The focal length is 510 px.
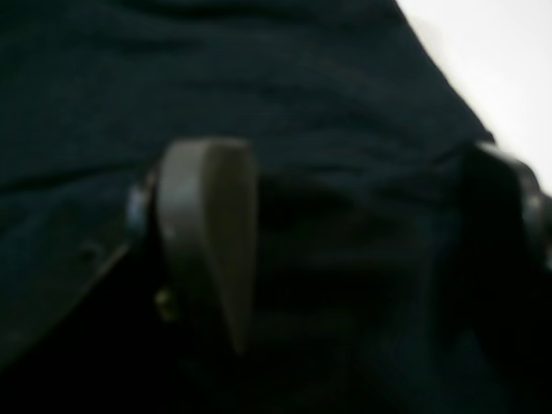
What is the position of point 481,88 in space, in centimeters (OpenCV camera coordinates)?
(5.5, -3.2, 12.9)

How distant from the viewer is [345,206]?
0.11 m

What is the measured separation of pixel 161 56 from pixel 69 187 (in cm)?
3.9

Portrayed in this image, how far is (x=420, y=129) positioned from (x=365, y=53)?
25 millimetres

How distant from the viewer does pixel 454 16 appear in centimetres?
13.9

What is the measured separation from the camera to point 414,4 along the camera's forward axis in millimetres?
142

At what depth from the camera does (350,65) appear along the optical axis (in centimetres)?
12.5

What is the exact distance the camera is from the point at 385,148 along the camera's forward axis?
4.57 inches

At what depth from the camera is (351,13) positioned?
0.13 m

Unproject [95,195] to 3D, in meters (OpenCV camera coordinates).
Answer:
(-0.041, -0.003, 0.126)

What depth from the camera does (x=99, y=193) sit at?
0.413ft

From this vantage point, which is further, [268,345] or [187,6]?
[187,6]

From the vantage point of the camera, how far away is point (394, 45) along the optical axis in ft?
0.42

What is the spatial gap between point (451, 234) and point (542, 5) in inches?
3.19

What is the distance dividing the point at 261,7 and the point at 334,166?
4.8 centimetres

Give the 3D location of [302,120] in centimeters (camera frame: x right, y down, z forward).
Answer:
(0.7, -2.1, 12.3)

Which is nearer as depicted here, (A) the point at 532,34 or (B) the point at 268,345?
(B) the point at 268,345

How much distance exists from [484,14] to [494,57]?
15mm

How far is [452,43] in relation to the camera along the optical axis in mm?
135
